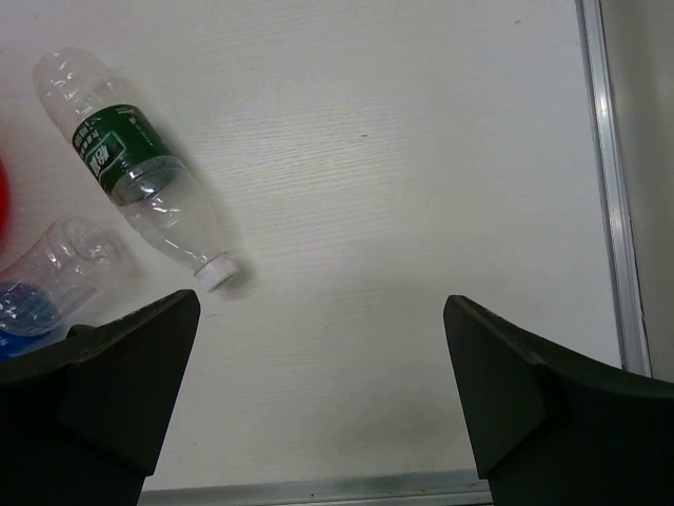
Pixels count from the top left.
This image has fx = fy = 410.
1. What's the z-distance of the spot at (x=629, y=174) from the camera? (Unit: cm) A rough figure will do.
Roughly 35cm.
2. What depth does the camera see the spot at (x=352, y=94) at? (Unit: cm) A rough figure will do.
Roughly 36cm.
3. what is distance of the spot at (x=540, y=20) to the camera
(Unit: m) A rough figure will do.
Roughly 0.35m.
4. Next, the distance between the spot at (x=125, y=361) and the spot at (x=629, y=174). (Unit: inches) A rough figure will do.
Roughly 16in.
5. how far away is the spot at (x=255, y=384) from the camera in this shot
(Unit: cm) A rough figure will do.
Roughly 37cm.
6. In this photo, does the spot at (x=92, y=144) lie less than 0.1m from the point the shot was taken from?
Nope.
